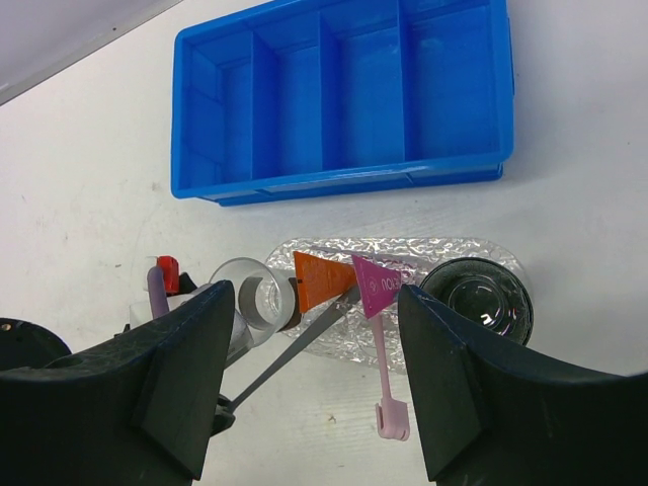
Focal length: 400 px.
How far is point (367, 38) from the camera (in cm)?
45.1
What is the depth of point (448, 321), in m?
0.103
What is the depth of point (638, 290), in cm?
34.3
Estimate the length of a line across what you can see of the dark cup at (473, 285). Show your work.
True size ~ 7.3 cm
Edges: (437, 266), (532, 317)
Apparent size = sqrt((532 - 437)**2 + (317 - 266)**2) = 108 px
